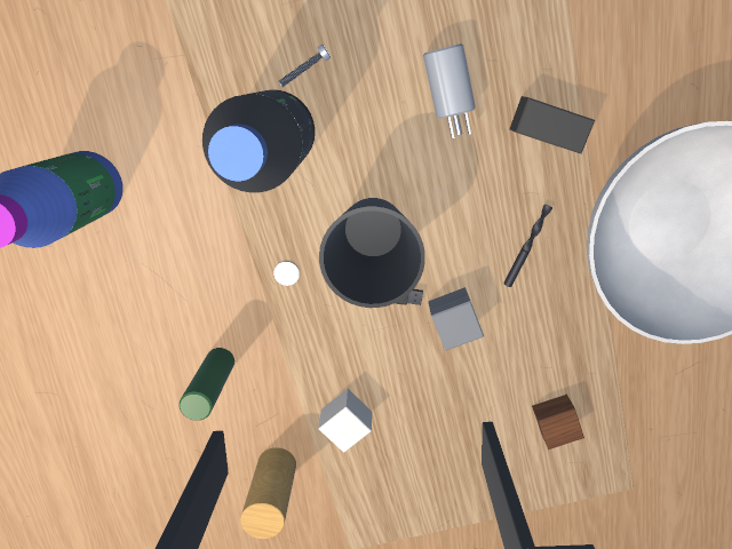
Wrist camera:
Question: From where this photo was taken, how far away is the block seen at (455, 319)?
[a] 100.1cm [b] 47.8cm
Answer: [b] 47.8cm

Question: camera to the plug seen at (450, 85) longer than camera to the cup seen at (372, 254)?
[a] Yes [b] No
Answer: [b] No

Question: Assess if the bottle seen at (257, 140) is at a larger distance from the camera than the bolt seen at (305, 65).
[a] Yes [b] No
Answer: [b] No

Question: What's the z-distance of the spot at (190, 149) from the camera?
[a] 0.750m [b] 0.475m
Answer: [b] 0.475m

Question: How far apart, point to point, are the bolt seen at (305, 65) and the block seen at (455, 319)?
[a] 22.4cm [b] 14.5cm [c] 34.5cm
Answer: [a] 22.4cm

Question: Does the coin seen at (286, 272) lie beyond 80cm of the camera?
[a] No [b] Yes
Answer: [a] No

